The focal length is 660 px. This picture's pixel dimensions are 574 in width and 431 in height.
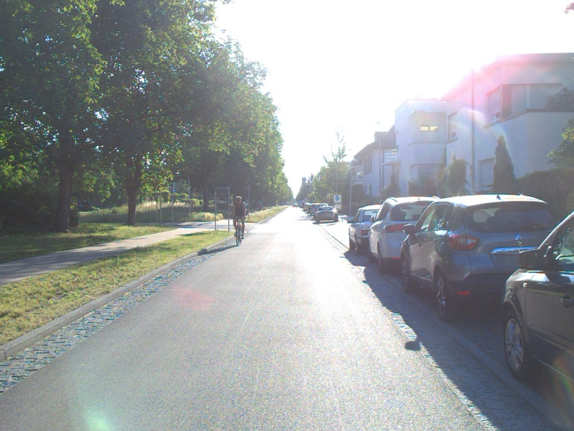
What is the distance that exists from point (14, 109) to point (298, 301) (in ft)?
67.2

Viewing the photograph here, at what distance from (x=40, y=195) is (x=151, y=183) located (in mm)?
10352

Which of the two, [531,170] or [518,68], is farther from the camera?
[518,68]

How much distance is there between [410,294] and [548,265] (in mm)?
5953

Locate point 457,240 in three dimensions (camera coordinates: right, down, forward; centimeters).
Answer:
(216, 30, 843)

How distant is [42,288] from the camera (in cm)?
1073

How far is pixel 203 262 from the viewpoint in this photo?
16.2 m

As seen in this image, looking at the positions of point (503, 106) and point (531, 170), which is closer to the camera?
point (531, 170)

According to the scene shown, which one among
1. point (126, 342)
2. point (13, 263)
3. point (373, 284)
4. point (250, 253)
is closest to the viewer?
point (126, 342)

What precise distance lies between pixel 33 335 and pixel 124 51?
17333 mm

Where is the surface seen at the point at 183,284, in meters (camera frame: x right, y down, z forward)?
(-1.93, 1.22, 12.10)

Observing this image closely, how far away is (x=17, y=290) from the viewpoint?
405 inches

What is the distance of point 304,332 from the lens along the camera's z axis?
7.62m

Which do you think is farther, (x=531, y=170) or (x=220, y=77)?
(x=220, y=77)

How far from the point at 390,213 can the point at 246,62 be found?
19972mm

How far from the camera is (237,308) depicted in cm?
925

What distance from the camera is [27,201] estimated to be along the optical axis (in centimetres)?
2378

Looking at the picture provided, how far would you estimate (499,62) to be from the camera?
100.0 feet

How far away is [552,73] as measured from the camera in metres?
30.2

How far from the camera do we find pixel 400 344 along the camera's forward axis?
7077mm

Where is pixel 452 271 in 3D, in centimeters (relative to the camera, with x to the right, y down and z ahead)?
(210, 67, 848)

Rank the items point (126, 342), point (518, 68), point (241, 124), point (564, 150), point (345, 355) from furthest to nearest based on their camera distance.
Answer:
point (241, 124) → point (518, 68) → point (564, 150) → point (126, 342) → point (345, 355)

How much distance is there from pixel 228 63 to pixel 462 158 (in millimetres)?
12835
